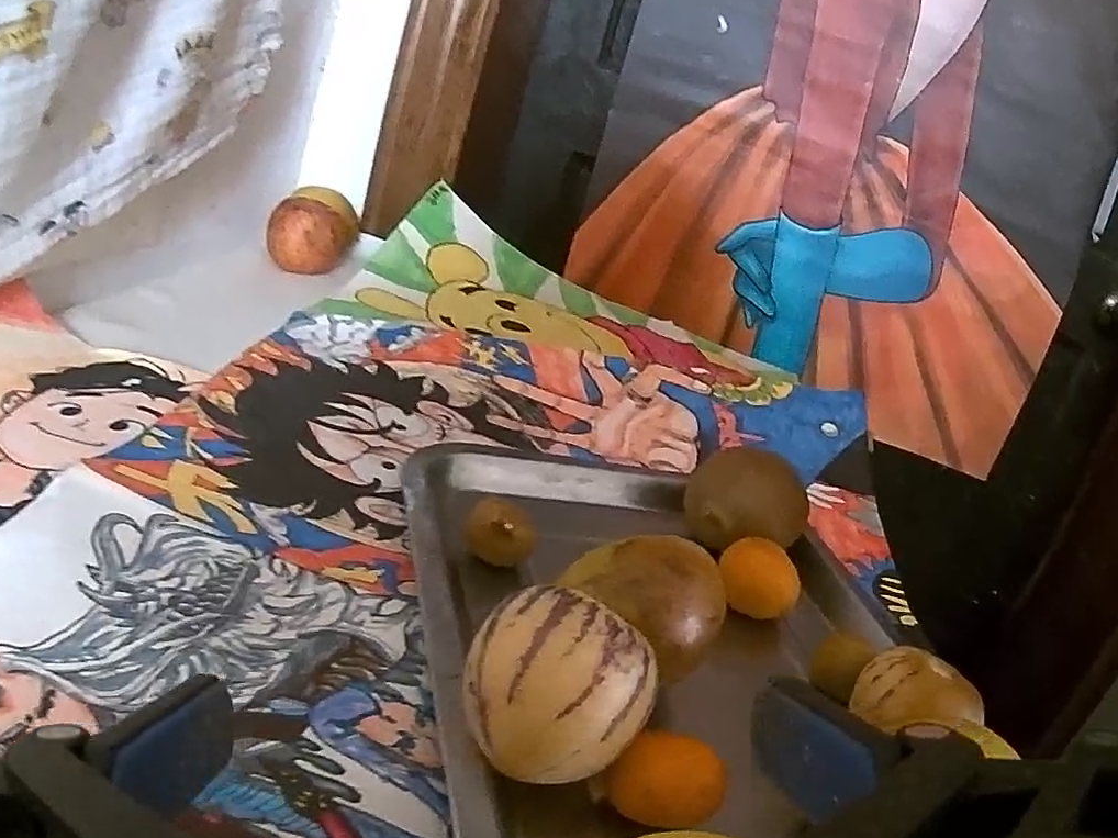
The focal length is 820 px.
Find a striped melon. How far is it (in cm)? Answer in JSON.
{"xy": [557, 681], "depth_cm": 19.5}
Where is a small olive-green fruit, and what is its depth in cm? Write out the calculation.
Location: (498, 531)
Opposite edges: (466, 517), (533, 551)
Apparent span = √((533 − 466)² + (551 − 517)²) = 75 px
Actual span ≈ 2.9 cm
Distance from the camera = focal length × actual span / apparent span = 820 × 2.9 / 75 = 31.7 cm
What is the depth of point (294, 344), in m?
0.476
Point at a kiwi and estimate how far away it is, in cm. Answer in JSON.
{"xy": [744, 498], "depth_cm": 34.9}
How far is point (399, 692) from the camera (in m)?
0.236
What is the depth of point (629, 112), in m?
0.814
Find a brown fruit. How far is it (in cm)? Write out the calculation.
Location: (658, 596)
Opposite edges: (605, 543), (711, 642)
Apparent span = √((711 − 605)² + (642 − 543)²) = 145 px
Actual span ≈ 4.7 cm
Distance from the camera = focal length × actual span / apparent span = 820 × 4.7 / 145 = 26.6 cm
